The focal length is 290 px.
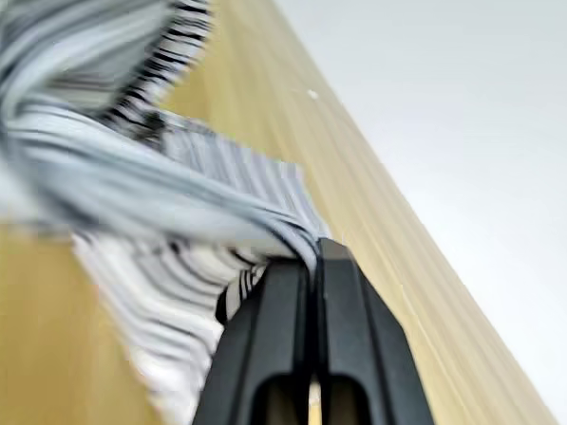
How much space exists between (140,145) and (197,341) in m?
0.138

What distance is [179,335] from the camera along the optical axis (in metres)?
0.186

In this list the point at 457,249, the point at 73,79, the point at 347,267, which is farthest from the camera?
the point at 457,249

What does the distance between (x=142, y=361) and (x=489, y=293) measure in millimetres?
531

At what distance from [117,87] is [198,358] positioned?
163 millimetres

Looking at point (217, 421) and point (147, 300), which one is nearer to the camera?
point (217, 421)

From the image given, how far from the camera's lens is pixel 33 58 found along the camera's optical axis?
0.349 feet

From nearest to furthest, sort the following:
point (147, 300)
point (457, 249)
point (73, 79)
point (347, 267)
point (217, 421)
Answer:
point (217, 421), point (347, 267), point (73, 79), point (147, 300), point (457, 249)

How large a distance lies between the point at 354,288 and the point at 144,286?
174 mm

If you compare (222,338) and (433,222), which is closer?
(222,338)

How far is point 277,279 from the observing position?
7.0cm

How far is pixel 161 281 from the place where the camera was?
0.635 feet

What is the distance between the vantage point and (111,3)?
0.121 metres

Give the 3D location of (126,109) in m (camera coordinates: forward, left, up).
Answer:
(0.162, 0.087, 0.057)

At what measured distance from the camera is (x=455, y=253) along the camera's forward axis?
20.45 inches

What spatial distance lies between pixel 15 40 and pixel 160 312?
154 mm

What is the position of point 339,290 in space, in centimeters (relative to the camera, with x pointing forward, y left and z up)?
(6.5, -1.3, -1.8)

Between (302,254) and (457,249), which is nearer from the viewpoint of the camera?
(302,254)

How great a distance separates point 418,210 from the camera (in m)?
0.566

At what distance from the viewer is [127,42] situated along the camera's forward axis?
134 mm

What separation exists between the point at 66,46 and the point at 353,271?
0.448 feet

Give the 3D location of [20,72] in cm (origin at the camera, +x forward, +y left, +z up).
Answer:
(10.3, 9.4, 5.0)

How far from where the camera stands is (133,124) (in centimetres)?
17.6
